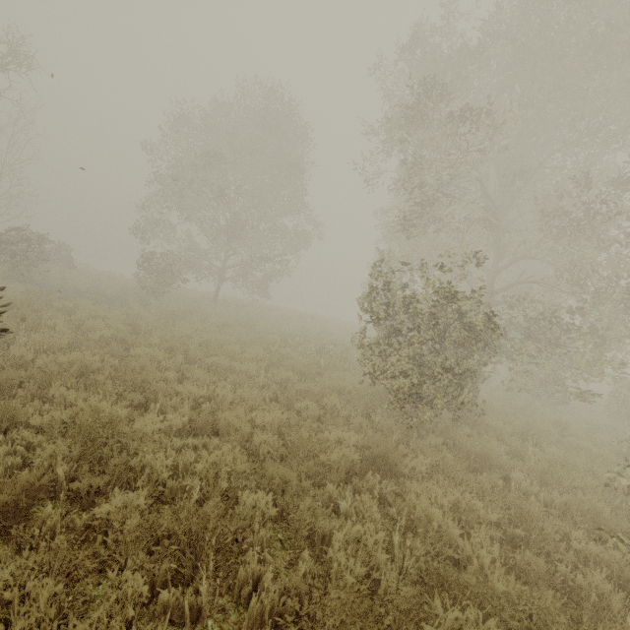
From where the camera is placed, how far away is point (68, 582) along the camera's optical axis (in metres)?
2.50

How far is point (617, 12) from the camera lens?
11.1 metres

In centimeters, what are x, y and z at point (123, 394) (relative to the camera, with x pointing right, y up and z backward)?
(-335, -139, -552)

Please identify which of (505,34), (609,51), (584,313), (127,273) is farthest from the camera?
(127,273)

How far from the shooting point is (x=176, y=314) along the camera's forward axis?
14.1 meters

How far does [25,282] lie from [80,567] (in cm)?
1984

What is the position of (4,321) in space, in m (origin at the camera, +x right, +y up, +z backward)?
(-7.69, -0.16, -7.80)

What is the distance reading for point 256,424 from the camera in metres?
5.39

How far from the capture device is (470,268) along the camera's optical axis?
65.7 feet

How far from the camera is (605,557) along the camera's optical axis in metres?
3.61

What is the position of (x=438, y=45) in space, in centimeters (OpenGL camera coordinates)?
(532, 1159, -1355)

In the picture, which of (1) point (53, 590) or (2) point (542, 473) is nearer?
(1) point (53, 590)

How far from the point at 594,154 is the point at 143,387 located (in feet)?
54.5

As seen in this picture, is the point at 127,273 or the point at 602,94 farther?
the point at 127,273

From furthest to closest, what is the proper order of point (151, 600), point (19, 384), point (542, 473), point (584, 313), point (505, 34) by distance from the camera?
point (505, 34) > point (584, 313) > point (542, 473) > point (19, 384) > point (151, 600)

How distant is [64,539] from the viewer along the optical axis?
8.24ft

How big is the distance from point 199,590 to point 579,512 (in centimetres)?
552

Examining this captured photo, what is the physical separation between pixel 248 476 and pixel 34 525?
2124 mm

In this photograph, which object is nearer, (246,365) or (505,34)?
(246,365)

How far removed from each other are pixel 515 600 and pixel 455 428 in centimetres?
479

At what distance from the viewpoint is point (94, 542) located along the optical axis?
120 inches

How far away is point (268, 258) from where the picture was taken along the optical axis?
2178cm

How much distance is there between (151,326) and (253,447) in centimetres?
756
